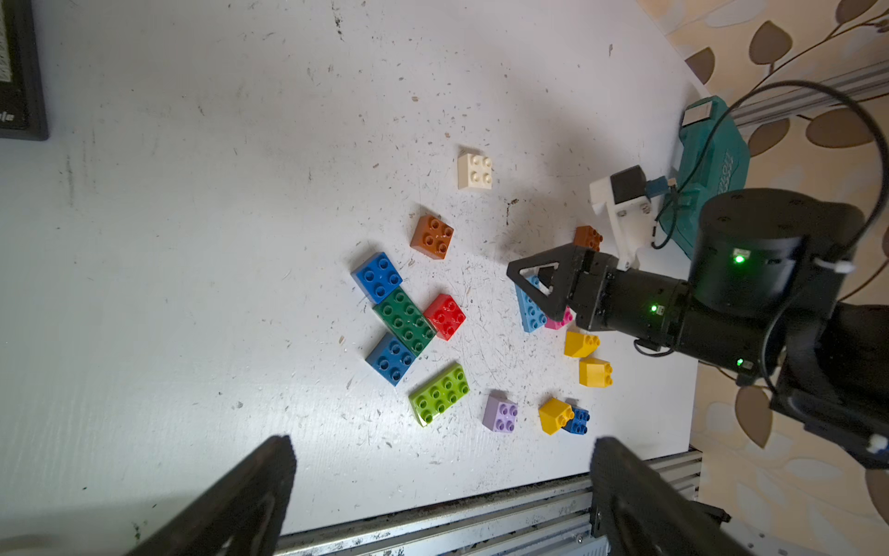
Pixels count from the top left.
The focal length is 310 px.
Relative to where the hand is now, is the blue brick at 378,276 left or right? left
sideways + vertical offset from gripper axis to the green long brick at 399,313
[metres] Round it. 0.04 metres left, 0.07 metres down
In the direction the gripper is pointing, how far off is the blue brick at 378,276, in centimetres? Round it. ~18 centimetres
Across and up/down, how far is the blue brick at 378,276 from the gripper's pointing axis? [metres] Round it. 0.06 metres left, 0.03 metres down
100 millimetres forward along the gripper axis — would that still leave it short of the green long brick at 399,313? yes
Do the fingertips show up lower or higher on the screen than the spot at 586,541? higher
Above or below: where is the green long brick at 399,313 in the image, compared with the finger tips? above
